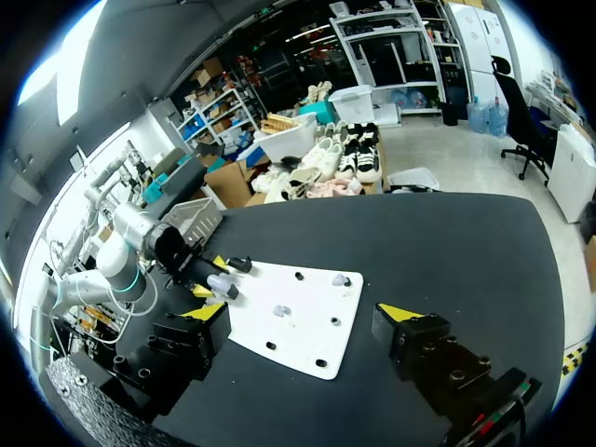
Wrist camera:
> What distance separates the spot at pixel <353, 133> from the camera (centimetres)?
104.0 cm
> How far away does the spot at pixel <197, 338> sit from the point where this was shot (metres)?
0.062 m
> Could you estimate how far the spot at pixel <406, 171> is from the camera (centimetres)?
146.4 cm
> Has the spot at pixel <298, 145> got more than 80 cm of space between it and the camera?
Yes
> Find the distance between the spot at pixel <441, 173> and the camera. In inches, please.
53.0 in
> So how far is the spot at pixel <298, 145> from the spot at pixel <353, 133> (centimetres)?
35.4 cm
